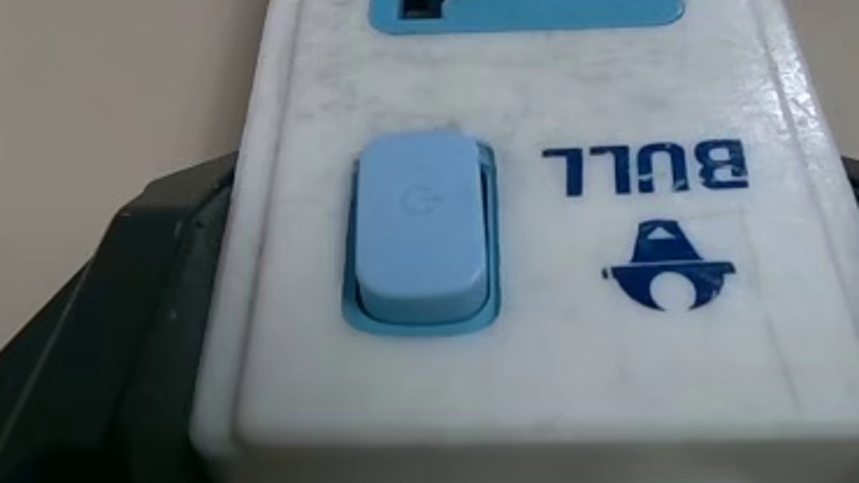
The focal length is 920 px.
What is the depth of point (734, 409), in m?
0.067
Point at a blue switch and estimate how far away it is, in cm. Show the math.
Location: (423, 231)
Endpoints: (352, 233), (486, 224)
Apparent size = √((486 − 352)² + (233 − 224)²) = 134 px
True size ≈ 1.1 cm
Depth = focal length × true size ÷ apparent size = 920 × 1.1 ÷ 134 = 7.6 cm
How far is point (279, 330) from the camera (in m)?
0.072
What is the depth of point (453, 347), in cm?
7.1
